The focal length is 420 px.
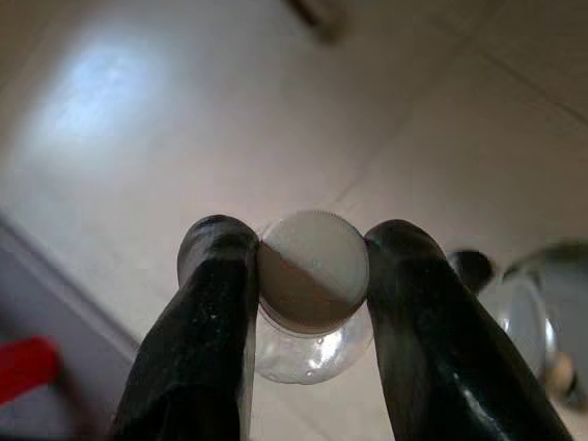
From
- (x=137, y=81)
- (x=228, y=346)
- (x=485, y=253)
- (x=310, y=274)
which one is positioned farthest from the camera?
(x=137, y=81)

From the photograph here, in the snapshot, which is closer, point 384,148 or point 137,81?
point 384,148

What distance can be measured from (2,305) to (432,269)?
942mm

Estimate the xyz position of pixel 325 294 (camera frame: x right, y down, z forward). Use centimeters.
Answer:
(0.7, 1.6, 9.0)

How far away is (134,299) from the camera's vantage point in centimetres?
70.0

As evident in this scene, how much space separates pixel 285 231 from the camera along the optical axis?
0.10m

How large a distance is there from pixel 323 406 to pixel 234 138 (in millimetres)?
428

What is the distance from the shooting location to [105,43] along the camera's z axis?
78.3 centimetres

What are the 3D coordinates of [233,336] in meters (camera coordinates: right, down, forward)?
(-0.009, 0.017, 0.060)

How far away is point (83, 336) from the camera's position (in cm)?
73.6

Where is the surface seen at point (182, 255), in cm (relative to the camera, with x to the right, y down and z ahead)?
(-2.4, 0.8, 9.0)

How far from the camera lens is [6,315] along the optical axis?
790 millimetres

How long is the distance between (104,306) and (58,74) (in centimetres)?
45.9

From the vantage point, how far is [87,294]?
730mm

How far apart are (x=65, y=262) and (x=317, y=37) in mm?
582

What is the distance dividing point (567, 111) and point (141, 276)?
68.2 cm

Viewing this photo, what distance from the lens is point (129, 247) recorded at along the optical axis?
0.70m

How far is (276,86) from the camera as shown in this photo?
646 millimetres

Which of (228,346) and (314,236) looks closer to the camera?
(228,346)

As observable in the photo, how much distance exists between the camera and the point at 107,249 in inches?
28.28

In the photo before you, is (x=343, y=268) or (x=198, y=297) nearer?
(x=198, y=297)

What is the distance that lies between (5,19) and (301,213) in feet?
3.35

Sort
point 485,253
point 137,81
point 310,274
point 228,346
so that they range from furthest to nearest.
1. point 137,81
2. point 485,253
3. point 310,274
4. point 228,346
